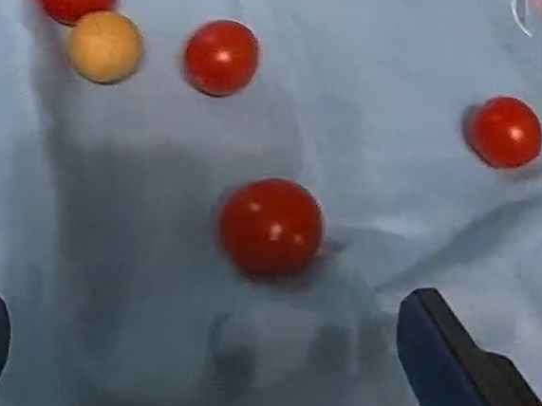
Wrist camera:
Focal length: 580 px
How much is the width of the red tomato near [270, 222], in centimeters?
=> Best guess: 3.0 centimeters.
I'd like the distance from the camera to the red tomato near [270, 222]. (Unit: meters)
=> I'd say 0.163 meters.
